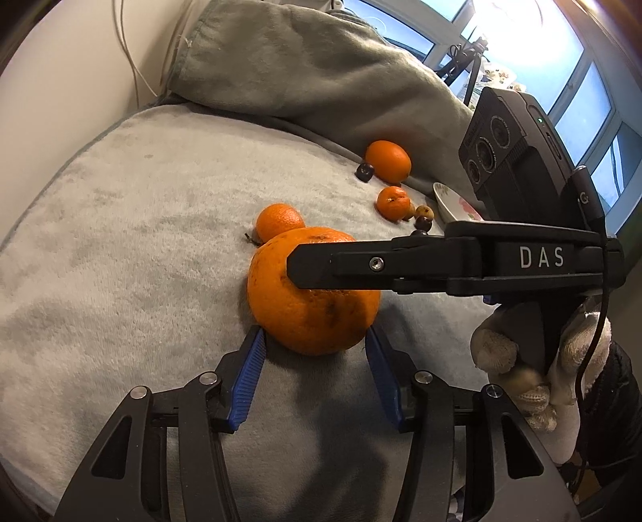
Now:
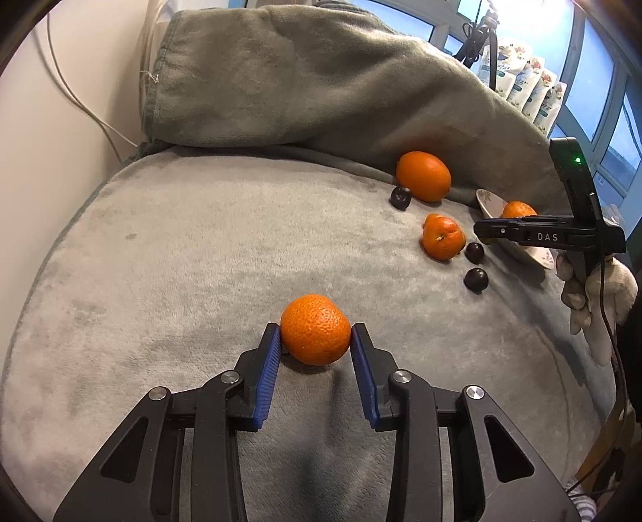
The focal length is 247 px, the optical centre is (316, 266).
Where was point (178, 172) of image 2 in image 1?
[189, 121]
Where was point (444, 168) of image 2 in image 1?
[406, 157]
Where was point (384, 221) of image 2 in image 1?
[348, 184]
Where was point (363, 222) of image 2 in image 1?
[331, 181]
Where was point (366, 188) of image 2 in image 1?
[338, 161]
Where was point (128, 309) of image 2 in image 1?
[143, 197]
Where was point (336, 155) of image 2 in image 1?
[317, 134]
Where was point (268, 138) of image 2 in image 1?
[266, 109]
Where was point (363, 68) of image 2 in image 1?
[353, 68]
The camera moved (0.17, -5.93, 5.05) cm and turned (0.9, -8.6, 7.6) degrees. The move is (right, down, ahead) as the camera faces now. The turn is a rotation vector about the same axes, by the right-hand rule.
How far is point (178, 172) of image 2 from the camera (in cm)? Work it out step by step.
In image 1: (189, 121)
Lens distortion: too large to triangulate
Depth by eye ≈ 21.9 cm
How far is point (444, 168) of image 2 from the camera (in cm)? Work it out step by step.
In image 1: (406, 157)
Lens distortion: too large to triangulate
Depth by eye ≈ 26.7 cm
